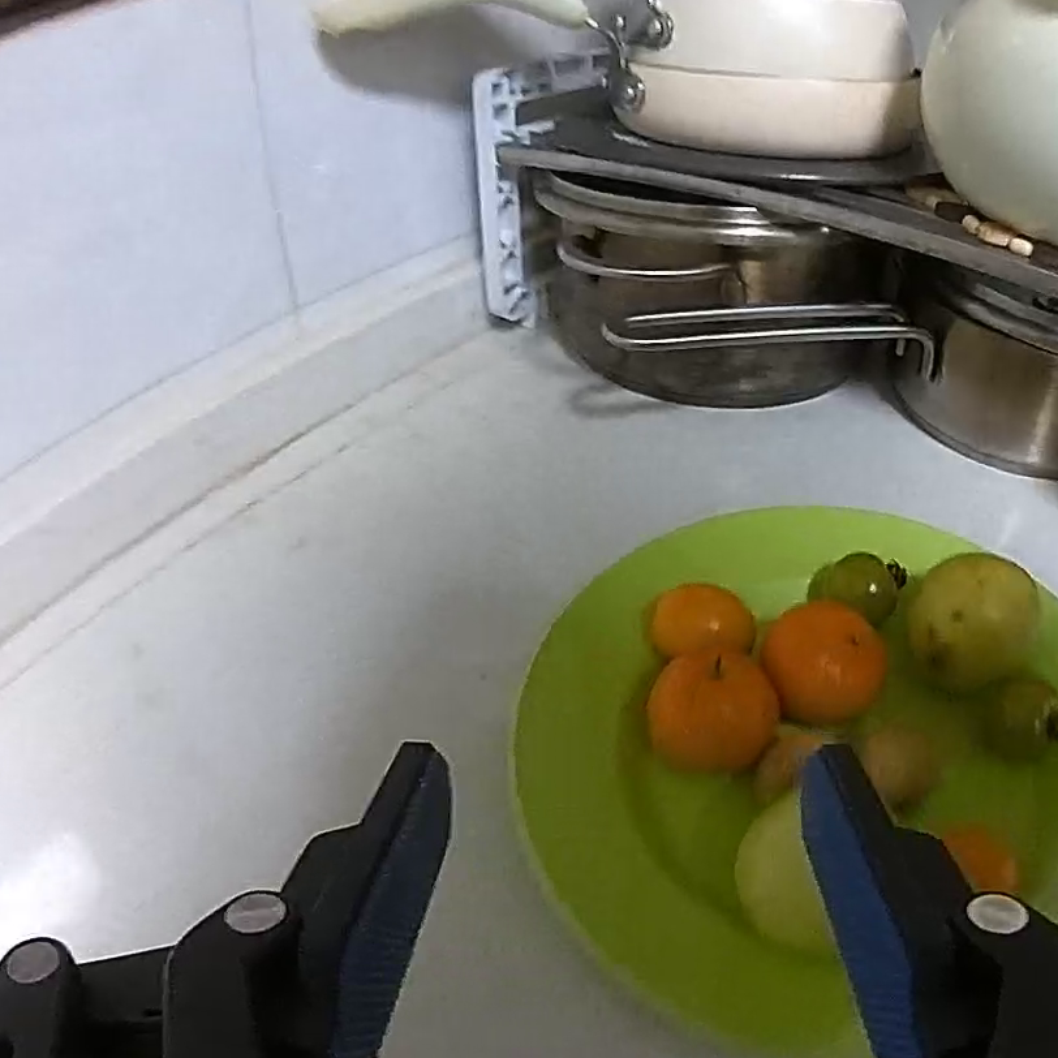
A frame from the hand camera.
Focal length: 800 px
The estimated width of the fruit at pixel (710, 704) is 40 millimeters.
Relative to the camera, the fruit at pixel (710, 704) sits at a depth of 235 millimeters.
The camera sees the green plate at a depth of 227 millimeters.
